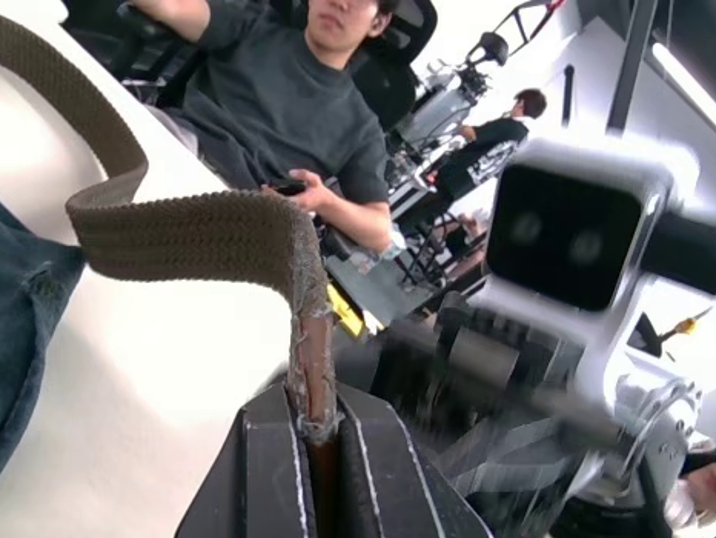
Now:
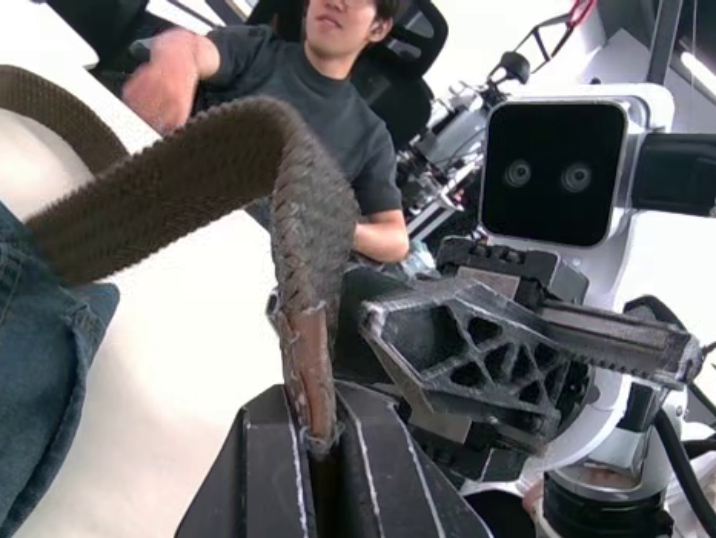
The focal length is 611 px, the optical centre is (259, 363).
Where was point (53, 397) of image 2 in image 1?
[7, 371]
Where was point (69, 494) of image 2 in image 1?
[26, 478]
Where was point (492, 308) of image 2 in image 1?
moved
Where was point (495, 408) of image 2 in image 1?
moved
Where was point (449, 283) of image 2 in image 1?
moved
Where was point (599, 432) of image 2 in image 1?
moved
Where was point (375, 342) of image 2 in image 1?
moved
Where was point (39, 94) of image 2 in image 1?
[0, 39]
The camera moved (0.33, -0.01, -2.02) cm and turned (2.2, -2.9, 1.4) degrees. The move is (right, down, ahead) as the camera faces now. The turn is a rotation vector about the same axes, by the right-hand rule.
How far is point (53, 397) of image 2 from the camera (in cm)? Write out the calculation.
In image 1: (7, 371)
Lens distortion: small
Without the rotation = (7, 371) rotated by (-2.2, 2.9, -1.4) degrees = (43, 400)
Parallax in x = 43 - 53 = -10 px
Pixels from centre = 43 - 259 = -216 px
Depth = (focal length * move right - pixels from centre * move ahead) / parallax = (611 * 0.33 - (-216) * (-2.02)) / (-10) = (201.63 - 436.32) / (-10) = -234.69 / (-10) = 23.5 cm
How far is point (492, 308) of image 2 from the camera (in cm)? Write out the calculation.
In image 1: it moved, so can't triangulate
Depth: about 13.5 cm
